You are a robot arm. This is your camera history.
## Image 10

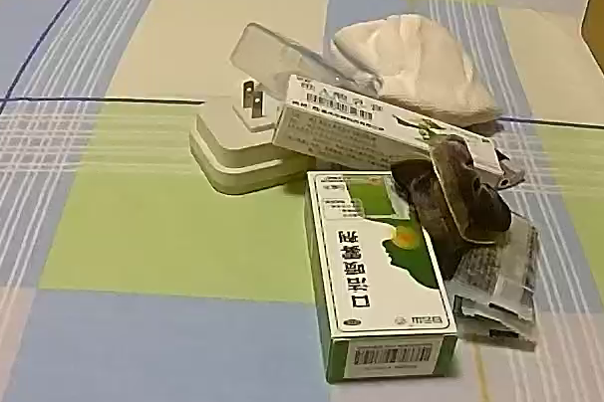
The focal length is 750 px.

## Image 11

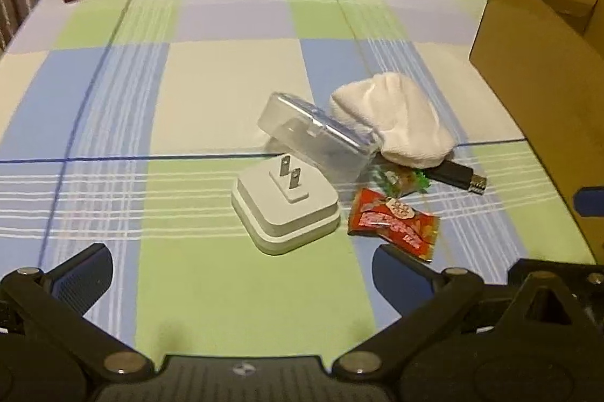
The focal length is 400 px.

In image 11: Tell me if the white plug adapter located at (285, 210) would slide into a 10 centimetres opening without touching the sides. Yes
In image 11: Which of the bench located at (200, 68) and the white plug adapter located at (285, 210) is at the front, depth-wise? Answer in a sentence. Looking at the bench located at (200, 68) and the white plug adapter located at (285, 210), the camera sits closer to the white plug adapter.
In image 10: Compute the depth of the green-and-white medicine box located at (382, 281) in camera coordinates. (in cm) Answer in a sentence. From the look of it, the green-and-white medicine box located at (382, 281) is 33.7 centimetres from the camera.
